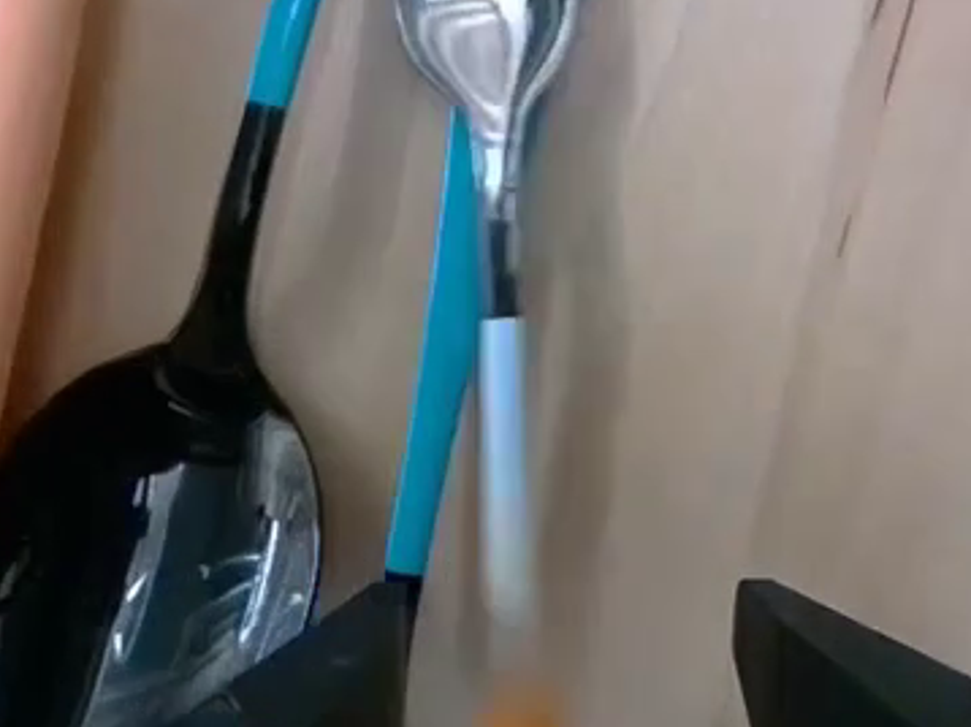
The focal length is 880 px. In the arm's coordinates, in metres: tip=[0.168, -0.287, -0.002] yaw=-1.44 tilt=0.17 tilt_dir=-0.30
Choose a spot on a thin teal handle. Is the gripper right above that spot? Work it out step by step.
Thin teal handle: at (435, 383)
Going straight down, the gripper lands at: (561, 581)
Error right in the picture ≈ -0.018 m
Error up in the picture ≈ 0.030 m
Picture right, in the arm's axes = (cos(yaw), sin(yaw)) = (cos(-1.44), sin(-1.44)) = (0.130, -0.991)
Picture up, in the arm's axes = (-sin(yaw), cos(yaw)) = (0.991, 0.130)
Move = error right · picture right + error up · picture up = -0.018 · (0.130, -0.991) + 0.030 · (0.991, 0.130) = (0.027, 0.022) m
New position = tip + move = (0.168, -0.287) + (0.027, 0.022) = (0.195, -0.265) m
Distance to move = √(0.027² + 0.022²) = 0.035 m
Lined up (within 0.02 m)? 0.035 ≥ 0.02, so no
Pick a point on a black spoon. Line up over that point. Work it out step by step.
Black spoon: at (142, 573)
Going straight down, the gripper lands at: (561, 581)
Error right in the picture ≈ -0.056 m
Error up in the picture ≈ 0.005 m
Picture right, in the arm's axes = (cos(yaw), sin(yaw)) = (cos(-1.44), sin(-1.44)) = (0.130, -0.991)
Picture up, in the arm's axes = (-sin(yaw), cos(yaw)) = (0.991, 0.130)
Move = error right · picture right + error up · picture up = -0.056 · (0.130, -0.991) + 0.005 · (0.991, 0.130) = (-0.002, 0.056) m
New position = tip + move = (0.168, -0.287) + (-0.002, 0.056) = (0.166, -0.231) m
Distance to move = √((-0.002)² + 0.056²) = 0.056 m
Lined up before moving (within 0.02 m)? 0.056 ≥ 0.02, so no
